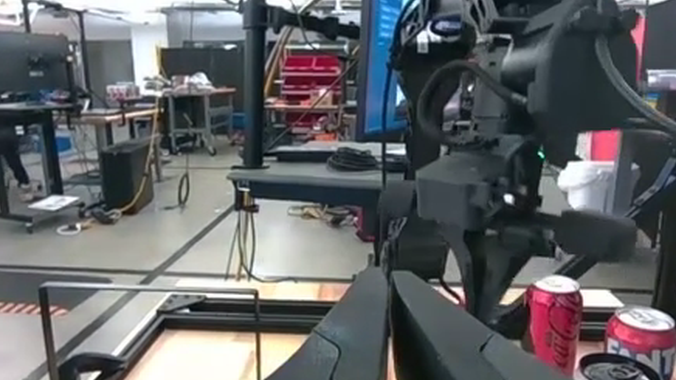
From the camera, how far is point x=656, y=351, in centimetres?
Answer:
48.6 cm or so.
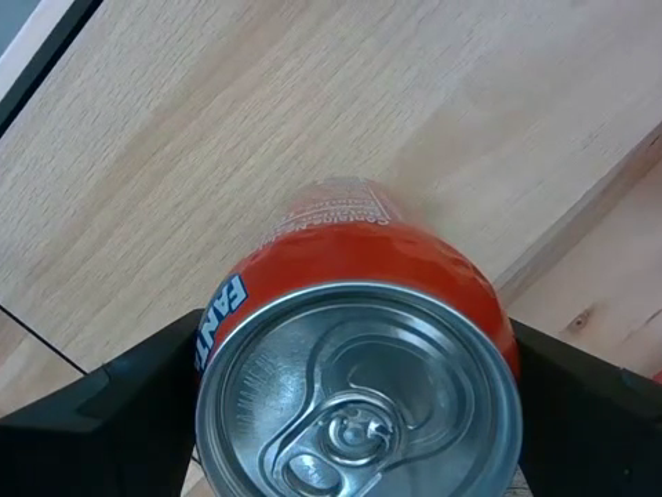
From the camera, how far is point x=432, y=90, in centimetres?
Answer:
18.2 cm or so.
